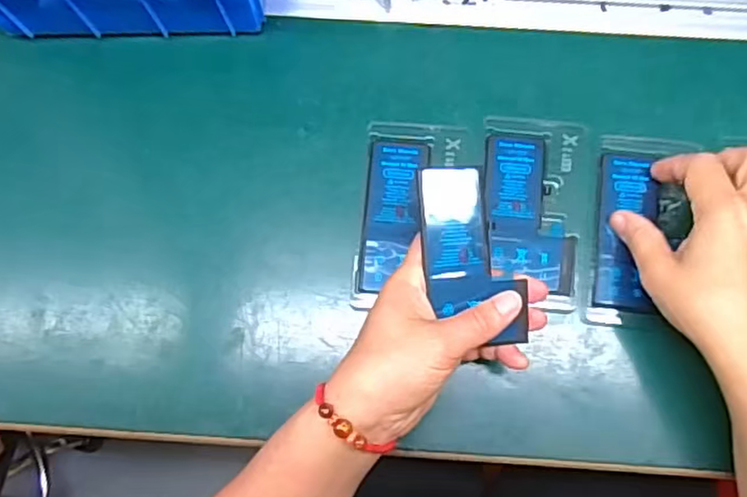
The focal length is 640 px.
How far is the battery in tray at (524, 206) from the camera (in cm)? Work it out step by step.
Edge pixels: (534, 135), (550, 296)
Physical size ≈ 10.8 cm
Size in the image = √((550 − 534)² + (296 − 135)²) = 162 px
Depth = focal length × physical size / size in the image = 640 × 10.8 / 162 = 42.7 cm
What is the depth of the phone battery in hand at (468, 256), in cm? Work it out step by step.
Edge pixels: (478, 170), (491, 346)
Physical size ≈ 10.2 cm
Size in the image = √((491 − 478)² + (346 − 170)²) = 176 px
Depth = focal length × physical size / size in the image = 640 × 10.2 / 176 = 37.1 cm
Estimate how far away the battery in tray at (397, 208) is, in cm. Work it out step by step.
Edge pixels: (393, 138), (375, 294)
Physical size ≈ 10.5 cm
Size in the image = √((393 − 375)² + (294 − 138)²) = 157 px
Depth = focal length × physical size / size in the image = 640 × 10.5 / 157 = 42.8 cm
